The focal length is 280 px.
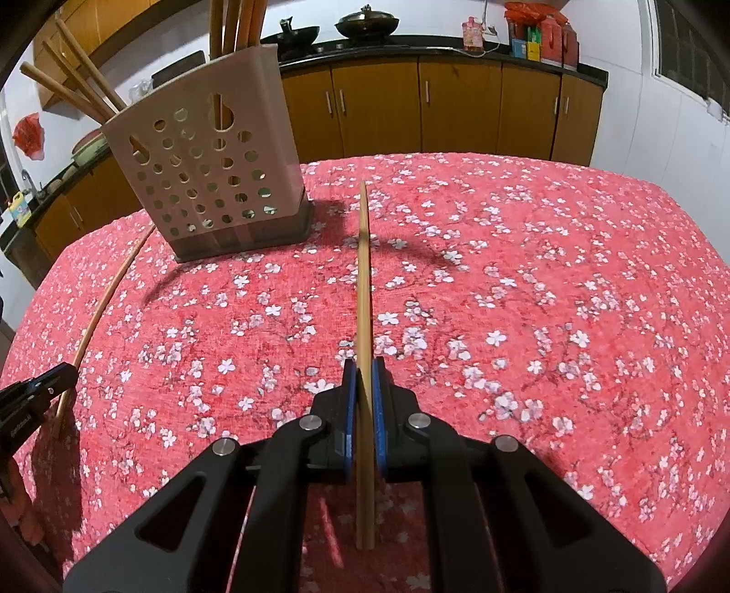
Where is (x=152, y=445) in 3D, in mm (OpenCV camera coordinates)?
(-119, 84, 107)

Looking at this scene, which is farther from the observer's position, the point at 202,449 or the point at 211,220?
the point at 211,220

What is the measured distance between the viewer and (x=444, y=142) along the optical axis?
1185 millimetres

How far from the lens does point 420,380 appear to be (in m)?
0.12

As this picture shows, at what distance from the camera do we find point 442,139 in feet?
3.85

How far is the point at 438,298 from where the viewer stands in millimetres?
156

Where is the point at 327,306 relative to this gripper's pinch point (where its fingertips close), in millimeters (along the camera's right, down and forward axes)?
(-22, -31, 31)

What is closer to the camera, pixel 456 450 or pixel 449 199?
pixel 456 450

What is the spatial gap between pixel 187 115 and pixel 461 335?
0.662 feet

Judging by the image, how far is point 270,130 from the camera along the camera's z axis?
0.14 metres

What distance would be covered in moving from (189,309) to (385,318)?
135mm

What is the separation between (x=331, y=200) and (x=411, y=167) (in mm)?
96

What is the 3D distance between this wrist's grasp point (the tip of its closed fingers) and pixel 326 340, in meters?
0.03

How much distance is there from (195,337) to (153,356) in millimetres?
38

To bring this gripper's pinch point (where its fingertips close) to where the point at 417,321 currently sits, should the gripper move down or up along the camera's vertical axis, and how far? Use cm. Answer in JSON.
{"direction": "up", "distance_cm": 2.3}

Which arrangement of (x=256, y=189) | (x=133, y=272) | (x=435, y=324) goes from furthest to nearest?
(x=133, y=272), (x=256, y=189), (x=435, y=324)

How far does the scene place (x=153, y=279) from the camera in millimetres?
201

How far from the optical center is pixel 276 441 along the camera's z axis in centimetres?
6.5

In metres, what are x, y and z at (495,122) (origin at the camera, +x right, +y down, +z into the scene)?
(0.647, -0.856, 1.086)

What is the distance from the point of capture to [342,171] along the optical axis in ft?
0.90

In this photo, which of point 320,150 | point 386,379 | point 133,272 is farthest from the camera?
point 320,150

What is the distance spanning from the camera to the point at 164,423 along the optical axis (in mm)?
117

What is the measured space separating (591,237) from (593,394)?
151 millimetres

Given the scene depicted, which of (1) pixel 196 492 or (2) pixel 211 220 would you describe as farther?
(2) pixel 211 220

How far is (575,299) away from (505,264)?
0.05m

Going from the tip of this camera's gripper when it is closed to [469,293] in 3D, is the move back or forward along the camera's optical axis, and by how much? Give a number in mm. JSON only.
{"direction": "forward", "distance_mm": 27}

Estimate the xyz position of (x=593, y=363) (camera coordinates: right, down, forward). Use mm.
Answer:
(125, 37, 113)
